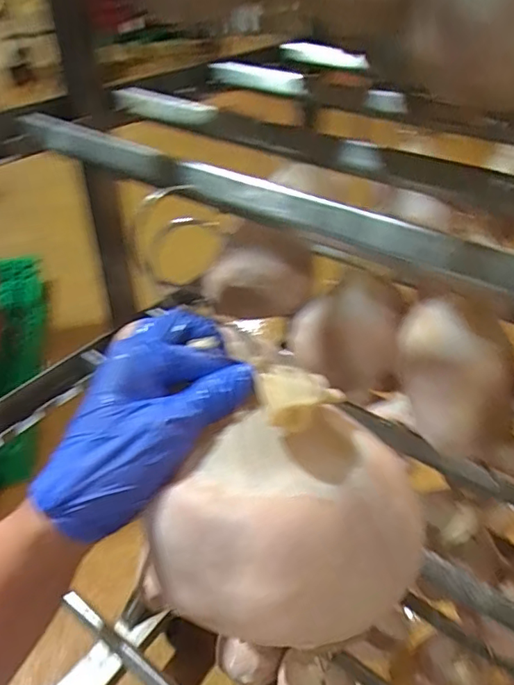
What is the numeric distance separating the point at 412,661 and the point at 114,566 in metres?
0.850

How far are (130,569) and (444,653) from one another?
88.1 centimetres

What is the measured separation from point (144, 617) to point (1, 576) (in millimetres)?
998

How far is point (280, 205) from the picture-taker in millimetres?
393

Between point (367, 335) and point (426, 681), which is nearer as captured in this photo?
point (367, 335)

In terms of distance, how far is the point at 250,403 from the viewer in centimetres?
27.5

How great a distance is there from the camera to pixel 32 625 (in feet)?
0.880

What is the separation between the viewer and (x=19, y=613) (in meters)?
0.257

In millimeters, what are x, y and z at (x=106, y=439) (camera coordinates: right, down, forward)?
(-71, 46, 246)

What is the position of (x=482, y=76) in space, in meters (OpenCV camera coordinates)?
(0.156, -0.184, 0.361)

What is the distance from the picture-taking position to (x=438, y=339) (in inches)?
20.46

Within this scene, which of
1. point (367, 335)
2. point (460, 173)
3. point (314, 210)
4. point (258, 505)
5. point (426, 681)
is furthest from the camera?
point (426, 681)

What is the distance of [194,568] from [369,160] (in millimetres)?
377

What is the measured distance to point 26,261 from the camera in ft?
7.571

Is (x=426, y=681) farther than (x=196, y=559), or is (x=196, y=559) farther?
(x=426, y=681)

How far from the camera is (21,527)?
0.248 meters

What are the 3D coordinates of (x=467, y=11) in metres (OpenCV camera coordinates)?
(0.135, -0.213, 0.336)

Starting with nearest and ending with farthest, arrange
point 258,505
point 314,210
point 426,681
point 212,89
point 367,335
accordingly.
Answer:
1. point 258,505
2. point 314,210
3. point 367,335
4. point 212,89
5. point 426,681

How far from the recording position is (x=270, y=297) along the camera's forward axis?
61.1 centimetres

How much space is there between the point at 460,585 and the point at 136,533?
1.097 meters

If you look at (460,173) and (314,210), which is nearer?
(314,210)

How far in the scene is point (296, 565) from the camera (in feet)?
0.772

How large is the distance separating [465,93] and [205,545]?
14.03 inches
